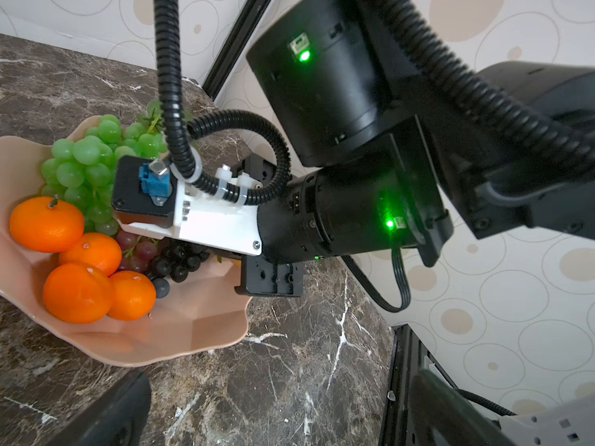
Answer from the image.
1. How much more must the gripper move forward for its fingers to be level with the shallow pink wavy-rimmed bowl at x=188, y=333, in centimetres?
about 11.9 centimetres
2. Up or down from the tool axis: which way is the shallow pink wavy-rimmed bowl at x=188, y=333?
down
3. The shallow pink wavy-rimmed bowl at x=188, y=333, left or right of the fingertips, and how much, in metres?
left: 0.080 metres
